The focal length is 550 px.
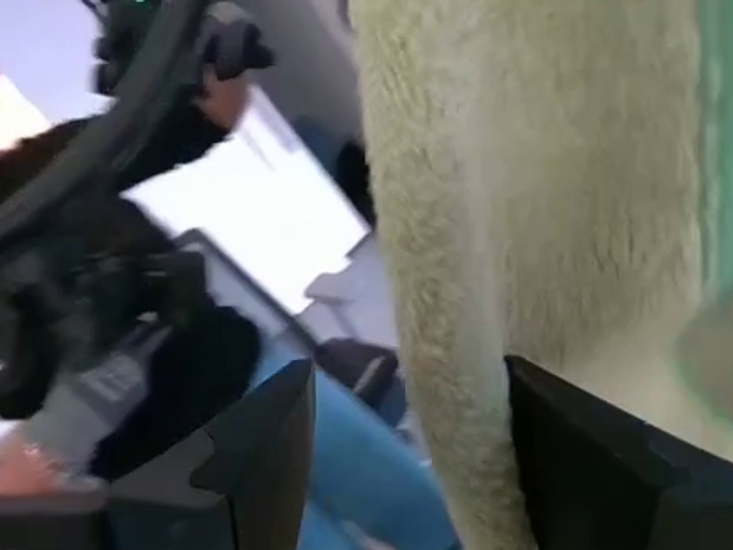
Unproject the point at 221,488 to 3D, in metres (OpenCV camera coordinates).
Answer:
(-0.016, 0.023, 0.058)

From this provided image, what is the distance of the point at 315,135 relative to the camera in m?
3.906

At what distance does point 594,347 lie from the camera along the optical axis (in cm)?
11.4

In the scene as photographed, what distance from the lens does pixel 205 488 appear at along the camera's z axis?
0.190 feet

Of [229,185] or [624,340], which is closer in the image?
[624,340]

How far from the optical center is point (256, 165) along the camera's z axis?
3.521 m

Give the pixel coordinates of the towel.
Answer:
(488, 236)

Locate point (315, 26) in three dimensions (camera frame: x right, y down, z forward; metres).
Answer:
(-0.348, -1.676, 3.684)

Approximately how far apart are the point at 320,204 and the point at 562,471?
12.122 feet

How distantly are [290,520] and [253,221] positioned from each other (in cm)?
344.2

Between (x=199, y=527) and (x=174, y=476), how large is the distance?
0.014 meters

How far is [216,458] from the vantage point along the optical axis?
65 millimetres

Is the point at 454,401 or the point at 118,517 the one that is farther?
the point at 454,401

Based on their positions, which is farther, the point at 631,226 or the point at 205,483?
the point at 631,226

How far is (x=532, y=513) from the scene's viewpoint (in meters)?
0.089

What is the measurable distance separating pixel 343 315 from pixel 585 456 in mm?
1533

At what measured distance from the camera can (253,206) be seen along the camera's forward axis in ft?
11.319

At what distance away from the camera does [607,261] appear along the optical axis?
0.110 meters
